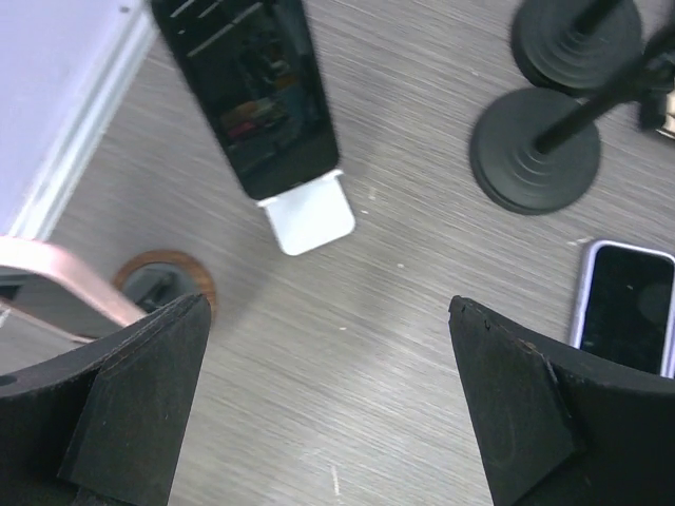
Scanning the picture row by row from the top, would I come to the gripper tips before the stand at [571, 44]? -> no
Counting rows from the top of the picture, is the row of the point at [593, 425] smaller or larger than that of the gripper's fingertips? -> larger
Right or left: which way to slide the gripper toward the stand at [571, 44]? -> right
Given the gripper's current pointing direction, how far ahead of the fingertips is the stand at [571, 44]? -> about 28.3 cm
